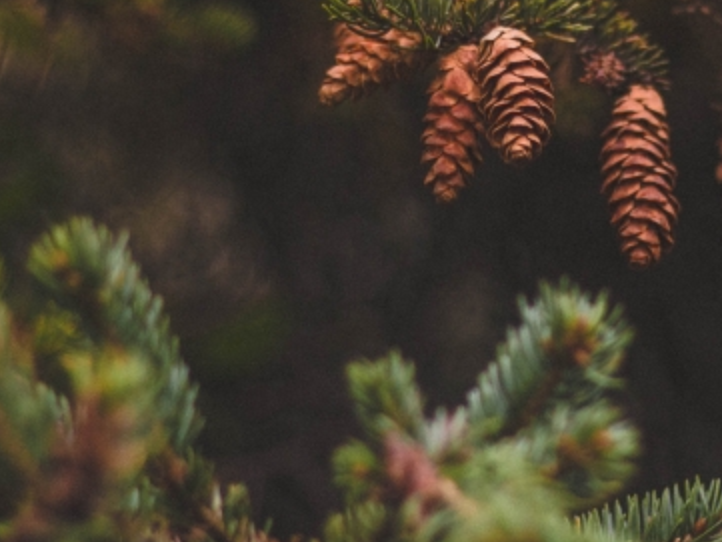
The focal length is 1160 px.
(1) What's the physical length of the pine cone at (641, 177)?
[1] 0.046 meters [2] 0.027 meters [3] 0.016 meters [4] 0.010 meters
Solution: 1
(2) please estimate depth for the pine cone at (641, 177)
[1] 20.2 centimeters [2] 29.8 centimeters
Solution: 2
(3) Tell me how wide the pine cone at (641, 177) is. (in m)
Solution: 0.019 meters
